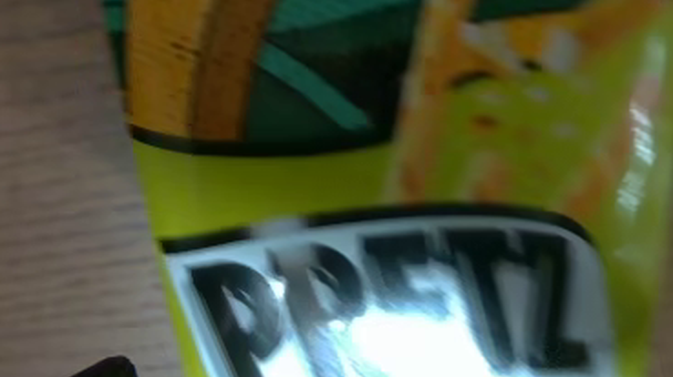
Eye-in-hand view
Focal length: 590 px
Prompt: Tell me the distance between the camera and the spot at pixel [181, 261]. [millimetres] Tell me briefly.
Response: 91 mm.

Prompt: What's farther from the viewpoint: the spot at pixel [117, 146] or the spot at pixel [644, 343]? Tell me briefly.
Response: The spot at pixel [117, 146] is deeper.

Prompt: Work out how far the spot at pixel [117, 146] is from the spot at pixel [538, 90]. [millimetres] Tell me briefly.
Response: approx 80 mm

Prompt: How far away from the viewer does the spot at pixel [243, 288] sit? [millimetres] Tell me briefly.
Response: Maybe 90 mm.

